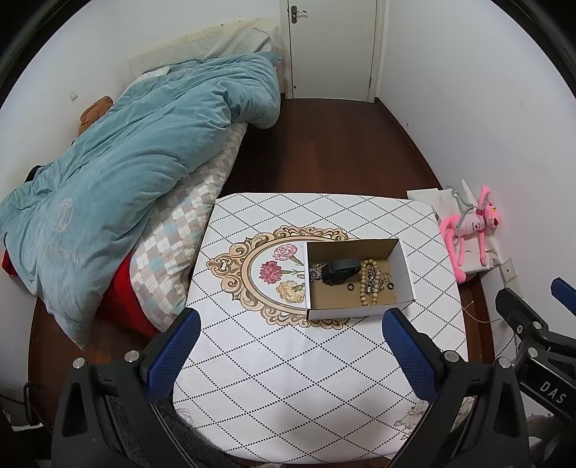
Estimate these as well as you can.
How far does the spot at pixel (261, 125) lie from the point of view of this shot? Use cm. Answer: That's 101.9 cm.
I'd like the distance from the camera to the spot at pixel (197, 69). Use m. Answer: That's 1.136 m.
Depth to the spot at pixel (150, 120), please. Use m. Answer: Its depth is about 0.545 m.
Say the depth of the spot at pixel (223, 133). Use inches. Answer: 22.6 in or so.
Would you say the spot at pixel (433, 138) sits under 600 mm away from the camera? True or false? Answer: false
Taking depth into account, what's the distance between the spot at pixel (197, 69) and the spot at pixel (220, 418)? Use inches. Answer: Close to 74.5 in.
